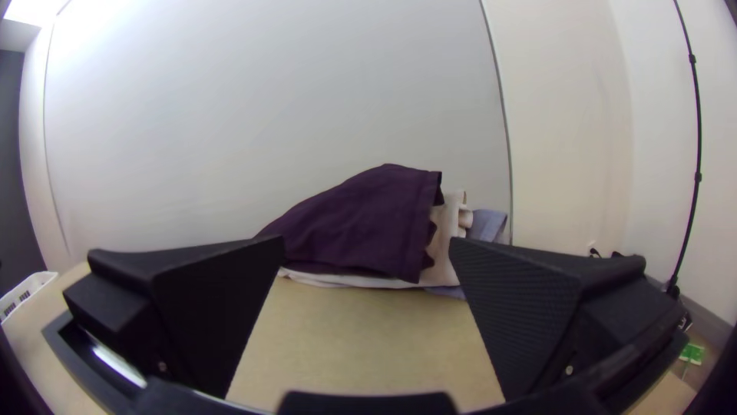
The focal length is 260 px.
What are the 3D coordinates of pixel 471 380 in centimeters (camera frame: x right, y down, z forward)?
(8.6, 17.1, 15.8)

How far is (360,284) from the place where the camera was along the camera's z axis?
320 millimetres

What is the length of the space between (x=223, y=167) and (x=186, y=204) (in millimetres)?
173

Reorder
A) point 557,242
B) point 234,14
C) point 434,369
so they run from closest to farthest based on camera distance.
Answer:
1. point 434,369
2. point 234,14
3. point 557,242

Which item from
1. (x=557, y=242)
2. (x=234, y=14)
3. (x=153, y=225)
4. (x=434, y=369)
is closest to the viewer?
(x=434, y=369)

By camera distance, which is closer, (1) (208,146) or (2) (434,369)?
(2) (434,369)

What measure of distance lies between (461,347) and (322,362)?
135 millimetres

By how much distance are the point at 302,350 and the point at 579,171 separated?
0.813 meters

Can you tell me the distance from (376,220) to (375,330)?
0.125 m

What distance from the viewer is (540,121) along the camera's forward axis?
70.8 centimetres

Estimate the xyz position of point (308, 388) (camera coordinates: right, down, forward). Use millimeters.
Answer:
(-55, 192, 177)

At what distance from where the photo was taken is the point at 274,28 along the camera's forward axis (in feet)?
1.902

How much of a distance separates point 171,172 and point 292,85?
434 millimetres

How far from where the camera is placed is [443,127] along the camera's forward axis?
689 millimetres

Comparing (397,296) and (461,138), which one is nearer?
(397,296)

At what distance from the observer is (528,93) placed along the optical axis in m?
0.684

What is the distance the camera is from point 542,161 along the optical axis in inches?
28.88

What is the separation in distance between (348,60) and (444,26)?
0.293 m

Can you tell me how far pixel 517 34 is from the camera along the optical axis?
0.615 m

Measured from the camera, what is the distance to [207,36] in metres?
0.553

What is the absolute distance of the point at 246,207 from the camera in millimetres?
650

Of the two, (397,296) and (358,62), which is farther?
(358,62)

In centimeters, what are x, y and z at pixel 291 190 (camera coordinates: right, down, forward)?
(-20.0, 3.6, 66.0)
